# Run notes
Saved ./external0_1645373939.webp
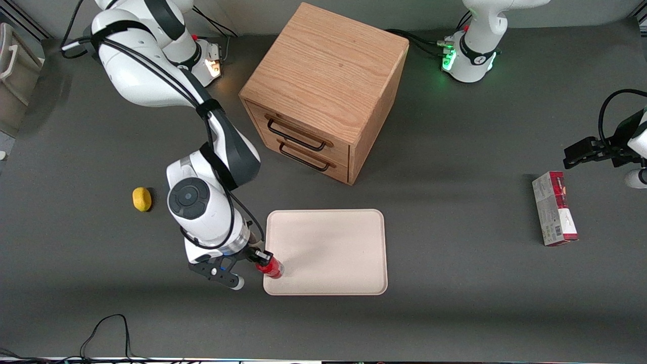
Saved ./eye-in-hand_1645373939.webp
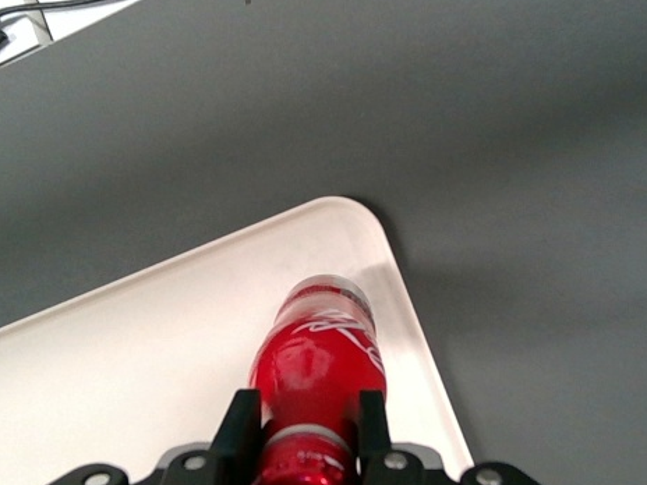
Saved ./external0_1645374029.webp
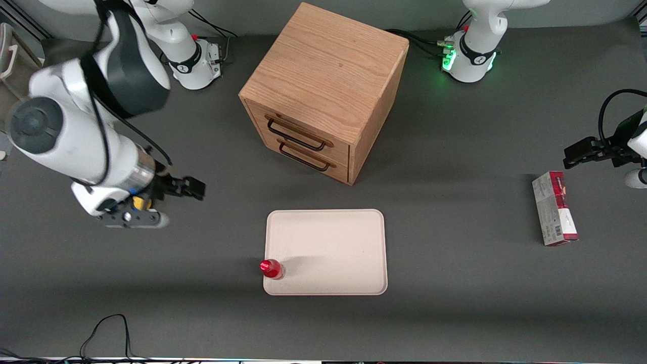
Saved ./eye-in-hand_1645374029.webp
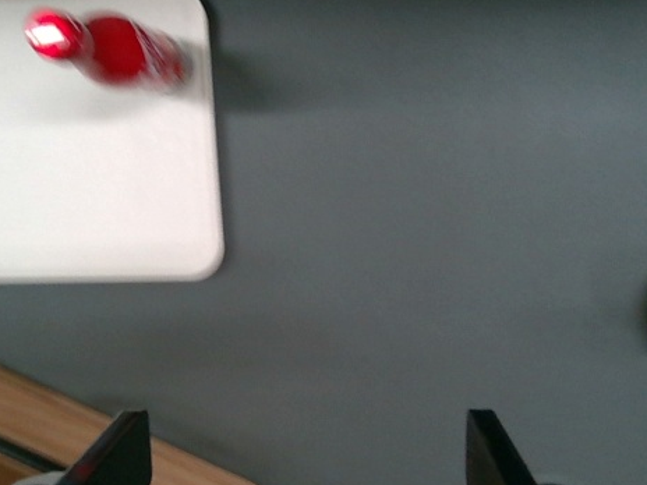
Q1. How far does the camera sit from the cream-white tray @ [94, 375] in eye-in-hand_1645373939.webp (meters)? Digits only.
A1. 0.370

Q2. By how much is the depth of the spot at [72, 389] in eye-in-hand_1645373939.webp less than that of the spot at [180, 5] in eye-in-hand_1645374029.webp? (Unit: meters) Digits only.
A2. 0.091

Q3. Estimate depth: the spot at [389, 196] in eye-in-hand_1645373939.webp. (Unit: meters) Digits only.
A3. 0.339

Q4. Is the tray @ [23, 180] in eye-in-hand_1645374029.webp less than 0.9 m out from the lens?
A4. Yes.

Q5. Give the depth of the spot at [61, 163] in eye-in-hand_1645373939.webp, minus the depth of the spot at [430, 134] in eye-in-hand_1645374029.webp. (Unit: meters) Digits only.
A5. -0.111

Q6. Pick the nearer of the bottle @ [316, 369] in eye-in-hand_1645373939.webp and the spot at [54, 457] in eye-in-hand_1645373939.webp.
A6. bottle @ [316, 369] in eye-in-hand_1645373939.webp

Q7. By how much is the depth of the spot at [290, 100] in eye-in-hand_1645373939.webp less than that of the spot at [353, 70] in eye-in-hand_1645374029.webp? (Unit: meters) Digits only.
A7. 0.124

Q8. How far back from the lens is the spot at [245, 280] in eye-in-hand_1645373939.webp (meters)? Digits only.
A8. 0.352

